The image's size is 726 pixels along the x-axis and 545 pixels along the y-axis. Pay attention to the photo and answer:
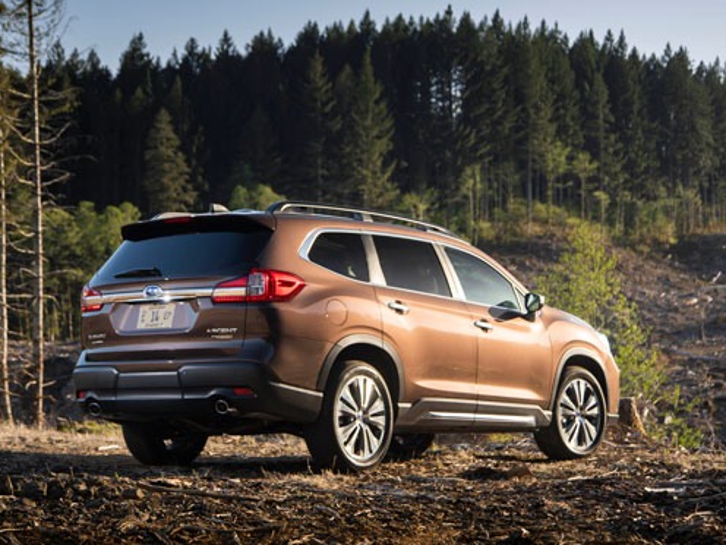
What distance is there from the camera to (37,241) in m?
20.5

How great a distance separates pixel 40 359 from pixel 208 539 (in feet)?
57.4

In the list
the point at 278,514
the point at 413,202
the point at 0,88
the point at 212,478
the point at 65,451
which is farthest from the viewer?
the point at 413,202

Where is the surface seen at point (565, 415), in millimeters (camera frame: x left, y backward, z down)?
(-1916, -8530, 1349)

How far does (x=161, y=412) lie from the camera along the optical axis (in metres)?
6.16

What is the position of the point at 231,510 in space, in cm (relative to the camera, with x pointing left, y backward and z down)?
(67, -463, 122)

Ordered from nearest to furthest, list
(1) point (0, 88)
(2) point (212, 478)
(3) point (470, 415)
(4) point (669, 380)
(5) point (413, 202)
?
1. (2) point (212, 478)
2. (3) point (470, 415)
3. (1) point (0, 88)
4. (4) point (669, 380)
5. (5) point (413, 202)

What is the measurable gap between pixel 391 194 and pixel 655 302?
99.6 feet

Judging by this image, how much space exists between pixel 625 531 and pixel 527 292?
412 cm

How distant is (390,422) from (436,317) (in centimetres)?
94

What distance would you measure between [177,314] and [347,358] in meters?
1.26

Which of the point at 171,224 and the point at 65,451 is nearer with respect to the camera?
the point at 171,224

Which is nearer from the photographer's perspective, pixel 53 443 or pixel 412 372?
pixel 412 372

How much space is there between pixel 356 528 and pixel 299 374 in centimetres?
185

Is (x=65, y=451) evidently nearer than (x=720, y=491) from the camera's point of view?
No

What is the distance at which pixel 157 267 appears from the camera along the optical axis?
6.42 meters

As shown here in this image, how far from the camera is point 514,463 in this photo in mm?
8020

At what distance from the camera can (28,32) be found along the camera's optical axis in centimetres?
2104

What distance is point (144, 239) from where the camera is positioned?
674 centimetres

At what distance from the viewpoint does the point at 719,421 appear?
21512 millimetres

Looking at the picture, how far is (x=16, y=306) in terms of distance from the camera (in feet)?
67.1

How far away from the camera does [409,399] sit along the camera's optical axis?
690 centimetres

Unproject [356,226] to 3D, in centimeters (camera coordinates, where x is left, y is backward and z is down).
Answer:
(5, -698, -36)
